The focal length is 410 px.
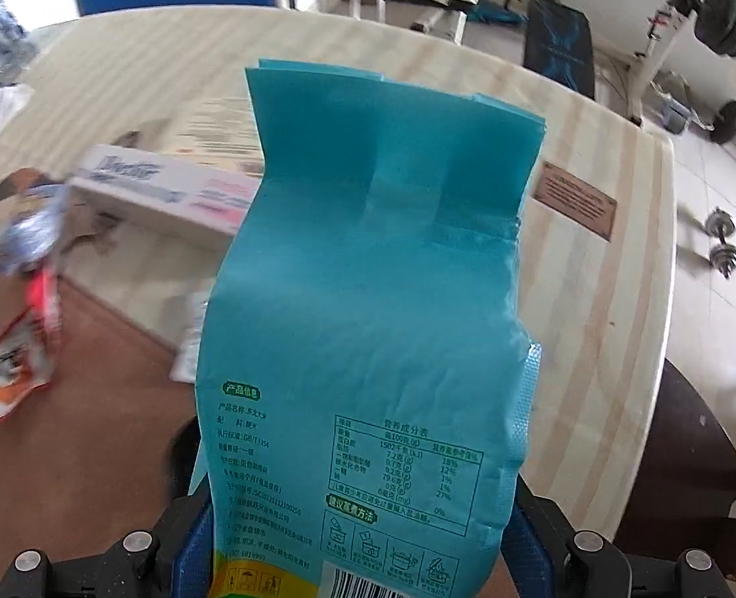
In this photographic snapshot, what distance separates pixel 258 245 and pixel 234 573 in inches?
3.26

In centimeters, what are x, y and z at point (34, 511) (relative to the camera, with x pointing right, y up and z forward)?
(-24.3, -14.3, 19.1)

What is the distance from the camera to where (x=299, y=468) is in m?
0.083

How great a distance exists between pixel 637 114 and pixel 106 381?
76.05 inches

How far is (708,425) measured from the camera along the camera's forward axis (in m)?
0.519

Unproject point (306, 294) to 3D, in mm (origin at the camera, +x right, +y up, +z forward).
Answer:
(-13, 1, 90)

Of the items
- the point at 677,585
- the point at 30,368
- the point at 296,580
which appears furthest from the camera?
the point at 30,368

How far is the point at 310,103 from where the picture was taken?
0.095 meters

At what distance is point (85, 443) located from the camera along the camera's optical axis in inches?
8.43

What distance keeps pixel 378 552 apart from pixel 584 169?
1.116 feet

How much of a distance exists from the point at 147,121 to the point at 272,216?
0.326m

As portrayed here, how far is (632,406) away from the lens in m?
0.232

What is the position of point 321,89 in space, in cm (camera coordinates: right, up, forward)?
(-1.1, 5.3, 9.2)

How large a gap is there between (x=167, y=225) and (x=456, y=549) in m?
0.267

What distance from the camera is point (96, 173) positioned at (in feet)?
0.870

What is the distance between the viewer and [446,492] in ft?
0.256

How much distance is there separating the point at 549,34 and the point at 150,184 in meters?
1.633

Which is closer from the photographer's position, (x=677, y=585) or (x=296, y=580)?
(x=677, y=585)

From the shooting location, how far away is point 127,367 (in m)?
0.236

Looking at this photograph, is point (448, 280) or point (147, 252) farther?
point (147, 252)

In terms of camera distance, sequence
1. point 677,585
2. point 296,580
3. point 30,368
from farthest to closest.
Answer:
point 30,368 > point 296,580 > point 677,585

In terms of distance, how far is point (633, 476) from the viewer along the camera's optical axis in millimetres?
215
